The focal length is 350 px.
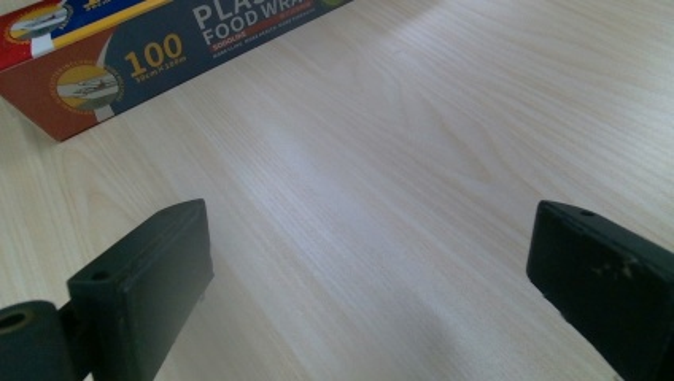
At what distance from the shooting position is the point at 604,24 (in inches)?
9.62

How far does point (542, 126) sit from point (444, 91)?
61mm

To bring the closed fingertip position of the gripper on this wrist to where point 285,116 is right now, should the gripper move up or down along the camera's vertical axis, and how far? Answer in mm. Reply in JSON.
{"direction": "up", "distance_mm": 52}

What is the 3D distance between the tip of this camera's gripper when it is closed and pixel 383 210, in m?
0.07

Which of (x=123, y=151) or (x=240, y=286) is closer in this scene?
(x=240, y=286)

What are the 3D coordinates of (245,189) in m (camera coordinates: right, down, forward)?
(-0.050, 0.000, 0.191)

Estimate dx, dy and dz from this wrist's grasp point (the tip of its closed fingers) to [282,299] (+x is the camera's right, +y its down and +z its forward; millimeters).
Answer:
(-34, 44, 48)

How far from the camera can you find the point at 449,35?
0.25 m

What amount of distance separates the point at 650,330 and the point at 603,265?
0.01 m

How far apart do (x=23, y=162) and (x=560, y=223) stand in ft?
0.91

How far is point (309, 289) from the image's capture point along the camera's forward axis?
0.16m

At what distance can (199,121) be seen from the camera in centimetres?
21.8

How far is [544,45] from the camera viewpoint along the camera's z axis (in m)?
0.24

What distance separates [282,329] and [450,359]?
7.3 cm

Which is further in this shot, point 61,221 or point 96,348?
point 61,221

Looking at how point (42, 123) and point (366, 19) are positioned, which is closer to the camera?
point (42, 123)

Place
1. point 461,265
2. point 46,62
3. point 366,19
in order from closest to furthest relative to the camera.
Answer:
point 461,265
point 46,62
point 366,19

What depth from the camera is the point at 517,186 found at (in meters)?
0.18

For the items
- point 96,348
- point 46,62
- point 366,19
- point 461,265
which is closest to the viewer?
point 96,348

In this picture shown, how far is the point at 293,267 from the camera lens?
16.7cm

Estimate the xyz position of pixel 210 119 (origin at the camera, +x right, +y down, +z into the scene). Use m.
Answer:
(-0.080, -0.045, 0.218)

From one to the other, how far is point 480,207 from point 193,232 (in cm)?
14.5

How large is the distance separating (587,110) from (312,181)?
6.71 inches

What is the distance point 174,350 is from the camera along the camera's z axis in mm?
152

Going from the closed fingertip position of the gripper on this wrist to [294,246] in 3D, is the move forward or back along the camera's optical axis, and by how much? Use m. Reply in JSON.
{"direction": "forward", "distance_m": 0.061}

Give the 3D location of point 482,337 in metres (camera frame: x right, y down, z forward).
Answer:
(0.063, 0.063, 0.147)

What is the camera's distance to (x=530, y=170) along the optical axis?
18.7cm
